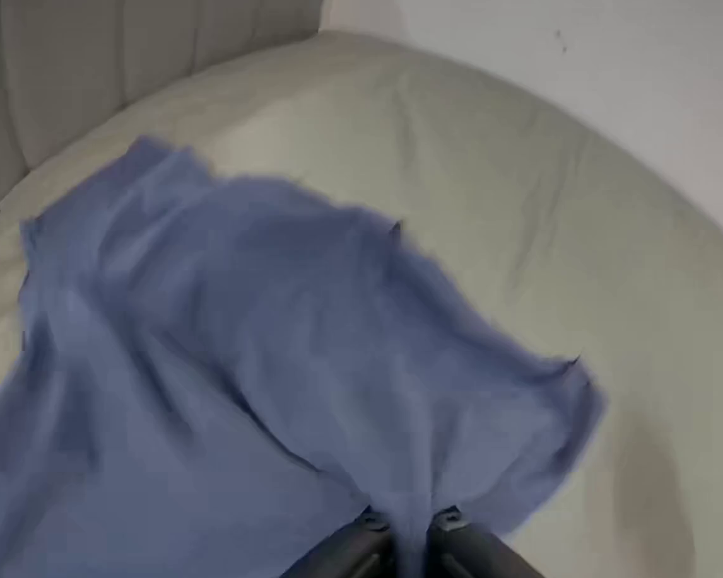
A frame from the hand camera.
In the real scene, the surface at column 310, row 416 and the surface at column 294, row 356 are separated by 3.8 cm, point to point.
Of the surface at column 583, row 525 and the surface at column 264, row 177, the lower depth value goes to the surface at column 583, row 525.
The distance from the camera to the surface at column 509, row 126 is 53.8 cm.
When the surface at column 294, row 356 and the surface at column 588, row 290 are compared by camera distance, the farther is the surface at column 588, row 290.
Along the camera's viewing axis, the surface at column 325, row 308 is 23.1 cm out.
